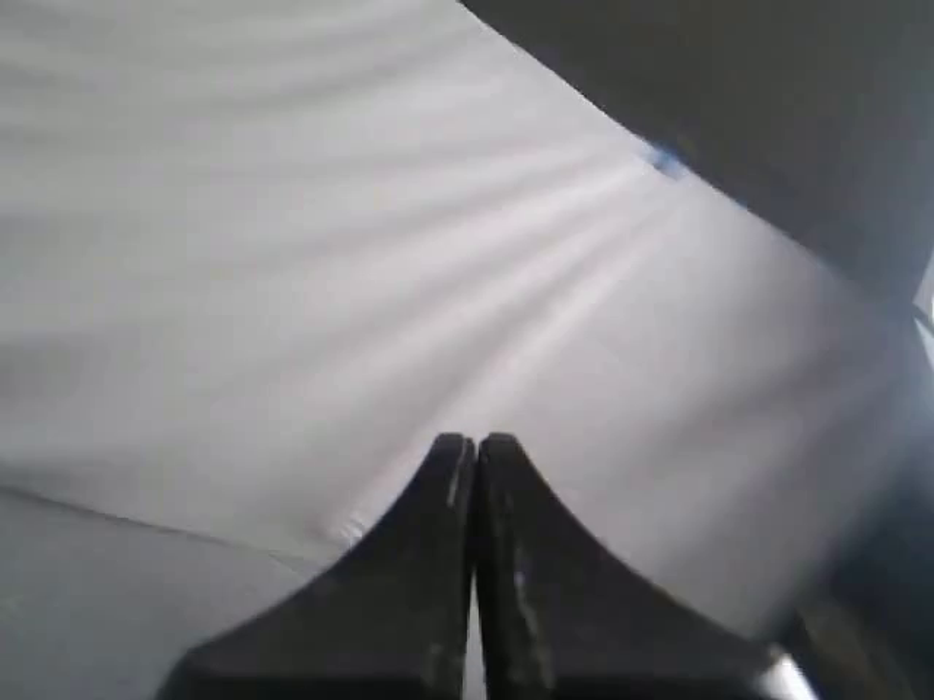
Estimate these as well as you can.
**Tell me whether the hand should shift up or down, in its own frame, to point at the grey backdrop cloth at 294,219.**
down

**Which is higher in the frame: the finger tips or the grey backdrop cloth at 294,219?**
the grey backdrop cloth at 294,219

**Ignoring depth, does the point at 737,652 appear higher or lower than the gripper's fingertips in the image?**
lower

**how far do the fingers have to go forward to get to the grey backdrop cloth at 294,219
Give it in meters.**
0.425 meters

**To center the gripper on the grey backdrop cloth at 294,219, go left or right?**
left

